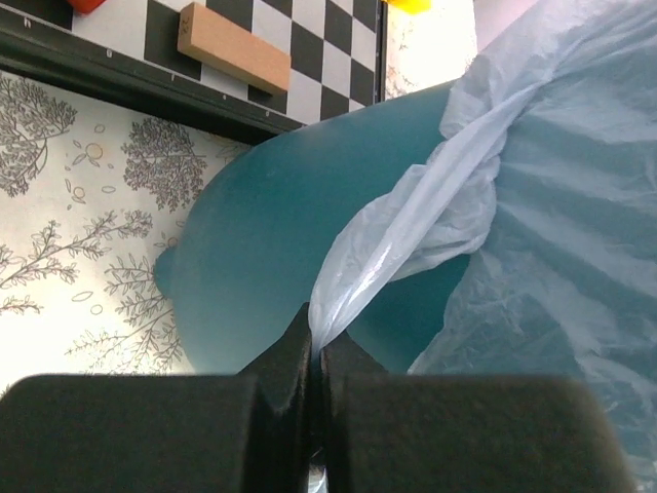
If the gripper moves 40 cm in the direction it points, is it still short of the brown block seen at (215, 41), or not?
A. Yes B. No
B.
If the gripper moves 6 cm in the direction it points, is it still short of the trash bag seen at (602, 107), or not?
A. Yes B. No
B.
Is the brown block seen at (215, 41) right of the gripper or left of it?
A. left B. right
A.
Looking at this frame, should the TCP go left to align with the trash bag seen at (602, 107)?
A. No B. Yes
A.
